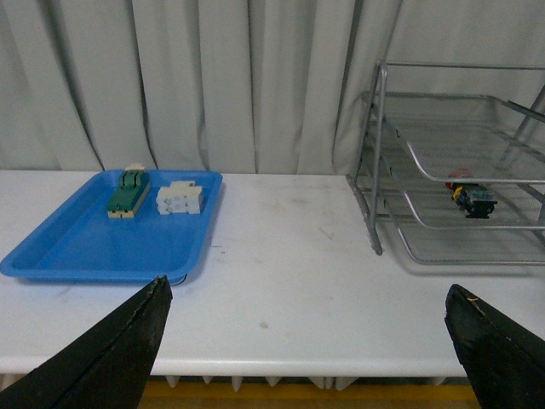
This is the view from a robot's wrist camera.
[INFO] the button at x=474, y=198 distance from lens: 52 centimeters
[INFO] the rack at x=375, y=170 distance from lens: 55 centimeters
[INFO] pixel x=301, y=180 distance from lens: 76 centimeters
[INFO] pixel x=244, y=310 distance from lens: 43 centimeters
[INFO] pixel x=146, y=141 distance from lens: 72 centimeters
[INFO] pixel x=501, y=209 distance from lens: 60 centimeters
